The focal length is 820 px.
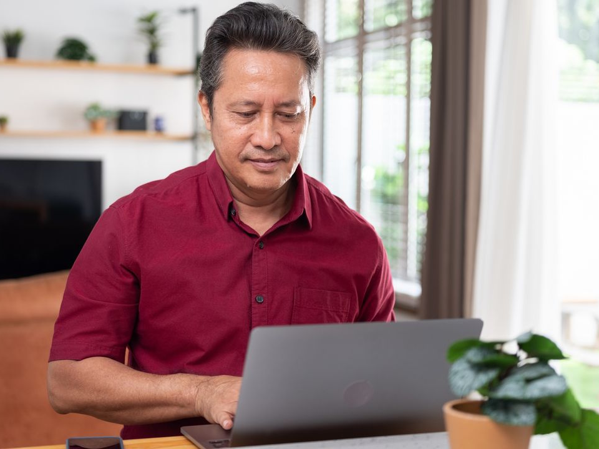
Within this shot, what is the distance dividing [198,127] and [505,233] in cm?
305

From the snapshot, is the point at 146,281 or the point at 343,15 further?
the point at 343,15

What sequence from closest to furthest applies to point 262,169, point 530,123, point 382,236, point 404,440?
point 404,440 < point 262,169 < point 530,123 < point 382,236

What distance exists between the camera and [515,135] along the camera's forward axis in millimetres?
3442

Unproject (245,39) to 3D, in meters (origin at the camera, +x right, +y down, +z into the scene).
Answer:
(-0.09, -0.31, 1.40)

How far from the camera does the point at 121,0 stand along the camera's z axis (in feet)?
19.1

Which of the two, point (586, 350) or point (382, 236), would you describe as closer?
point (586, 350)

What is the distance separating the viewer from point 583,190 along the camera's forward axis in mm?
3405

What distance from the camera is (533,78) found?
337 cm

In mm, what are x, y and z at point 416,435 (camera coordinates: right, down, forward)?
(151, 273, 1061)

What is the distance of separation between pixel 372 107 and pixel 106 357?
3955mm

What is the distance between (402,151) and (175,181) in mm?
3387

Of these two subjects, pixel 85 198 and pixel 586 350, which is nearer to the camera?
pixel 586 350

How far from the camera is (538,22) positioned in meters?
3.36

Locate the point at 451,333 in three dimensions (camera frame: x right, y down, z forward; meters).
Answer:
(0.18, 0.13, 0.99)

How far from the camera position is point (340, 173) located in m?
5.69

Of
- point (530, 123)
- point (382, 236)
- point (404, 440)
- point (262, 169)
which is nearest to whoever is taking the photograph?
point (404, 440)

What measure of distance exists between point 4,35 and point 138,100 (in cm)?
98

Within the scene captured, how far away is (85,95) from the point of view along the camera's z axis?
5.81m

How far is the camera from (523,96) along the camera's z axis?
3.41 meters

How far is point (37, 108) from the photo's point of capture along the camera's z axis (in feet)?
18.9

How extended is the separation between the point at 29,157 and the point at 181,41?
4.48 ft

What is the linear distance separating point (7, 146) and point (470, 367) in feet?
17.7
